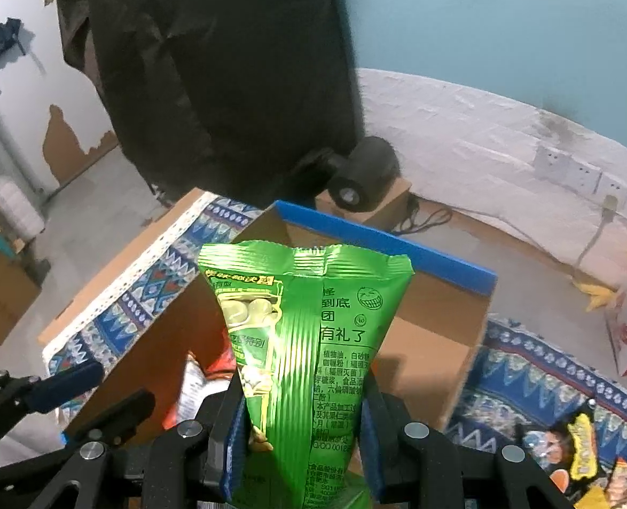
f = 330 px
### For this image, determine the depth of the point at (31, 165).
I'd estimate 62.3in.

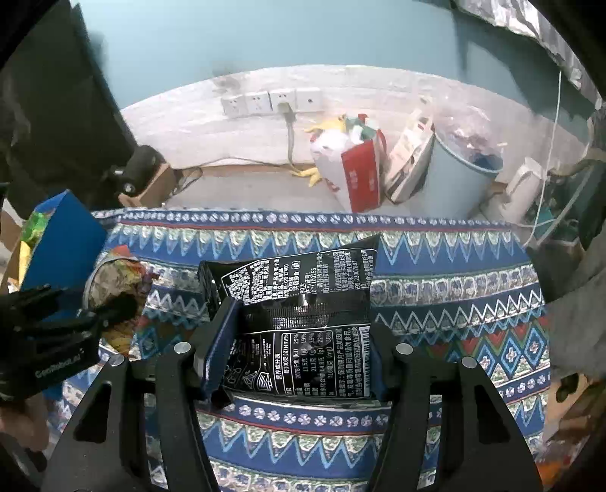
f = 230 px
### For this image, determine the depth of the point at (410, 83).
I'd estimate 19.6in.

